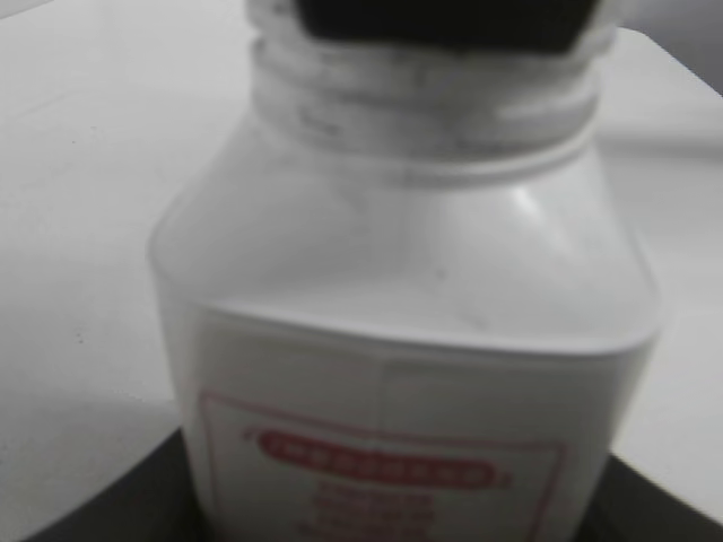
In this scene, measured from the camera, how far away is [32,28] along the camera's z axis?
433mm

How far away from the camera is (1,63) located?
36.3 cm

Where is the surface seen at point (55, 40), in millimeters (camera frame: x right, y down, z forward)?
(-224, -156, 410)

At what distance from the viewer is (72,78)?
0.346 m

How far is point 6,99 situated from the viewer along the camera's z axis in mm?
314

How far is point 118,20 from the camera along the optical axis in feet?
1.531

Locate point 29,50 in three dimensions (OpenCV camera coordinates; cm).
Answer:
(-23.1, -14.1, 39.0)

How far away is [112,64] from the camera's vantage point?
0.370m

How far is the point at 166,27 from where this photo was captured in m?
0.454

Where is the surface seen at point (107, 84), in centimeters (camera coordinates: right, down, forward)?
(-15.3, -10.2, 33.9)

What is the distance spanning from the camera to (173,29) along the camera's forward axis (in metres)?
0.451

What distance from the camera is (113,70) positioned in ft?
1.185
